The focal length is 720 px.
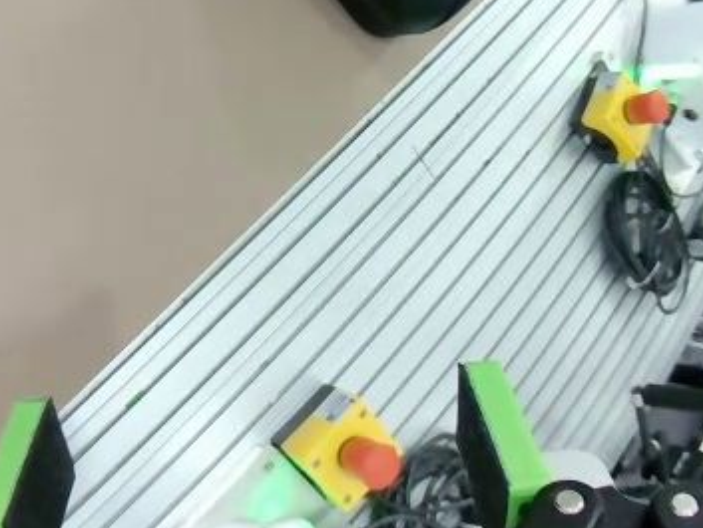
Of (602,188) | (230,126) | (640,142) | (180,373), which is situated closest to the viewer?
(230,126)

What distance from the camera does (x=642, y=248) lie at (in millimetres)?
849

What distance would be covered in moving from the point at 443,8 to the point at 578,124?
1.428 ft

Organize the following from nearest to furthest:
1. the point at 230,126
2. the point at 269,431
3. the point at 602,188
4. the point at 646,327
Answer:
the point at 230,126, the point at 269,431, the point at 602,188, the point at 646,327

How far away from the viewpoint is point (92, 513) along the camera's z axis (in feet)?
1.76

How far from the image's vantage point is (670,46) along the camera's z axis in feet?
2.69

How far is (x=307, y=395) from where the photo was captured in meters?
0.64

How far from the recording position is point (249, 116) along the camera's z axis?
1.455ft

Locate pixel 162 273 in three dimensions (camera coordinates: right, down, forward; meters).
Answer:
(-0.111, 0.007, 0.418)

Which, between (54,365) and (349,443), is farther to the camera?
(349,443)

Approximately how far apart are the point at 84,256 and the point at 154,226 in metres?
0.04

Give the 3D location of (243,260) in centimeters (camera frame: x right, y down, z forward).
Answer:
(-8.8, -0.3, 59.7)

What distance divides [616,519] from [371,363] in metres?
0.57

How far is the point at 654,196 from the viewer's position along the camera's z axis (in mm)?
872

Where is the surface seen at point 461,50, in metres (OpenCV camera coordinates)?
(0.115, -0.214, 0.714)

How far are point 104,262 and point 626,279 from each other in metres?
0.68

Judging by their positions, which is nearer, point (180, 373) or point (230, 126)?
point (230, 126)

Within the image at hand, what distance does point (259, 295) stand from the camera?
607 mm

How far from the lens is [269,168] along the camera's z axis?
453mm

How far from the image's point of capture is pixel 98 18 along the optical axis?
1.266ft

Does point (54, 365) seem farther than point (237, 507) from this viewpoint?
No

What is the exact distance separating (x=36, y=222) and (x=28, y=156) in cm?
3.7

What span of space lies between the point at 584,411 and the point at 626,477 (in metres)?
0.15
